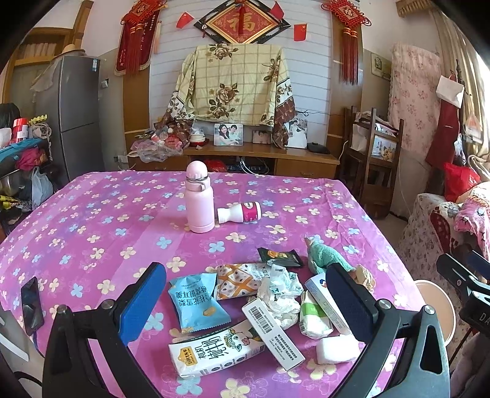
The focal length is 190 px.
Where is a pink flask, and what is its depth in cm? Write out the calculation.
Location: (199, 200)
Endpoints: (184, 197), (213, 195)
Size in the image = sqrt((213 - 184)^2 + (197 - 195)^2) = 29 px
True size: about 6.4 cm
Distance from the camera = focal length * true size / size in the image = 190 * 6.4 / 29 = 41.9 cm
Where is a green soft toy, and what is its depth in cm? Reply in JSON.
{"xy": [322, 254], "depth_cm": 32.4}
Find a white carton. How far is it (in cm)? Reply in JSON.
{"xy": [279, 344], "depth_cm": 17.6}
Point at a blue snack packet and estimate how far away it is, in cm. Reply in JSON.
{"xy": [191, 292], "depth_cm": 27.5}
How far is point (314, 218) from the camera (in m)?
0.52
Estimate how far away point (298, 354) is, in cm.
16.3
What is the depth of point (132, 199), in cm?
58.8
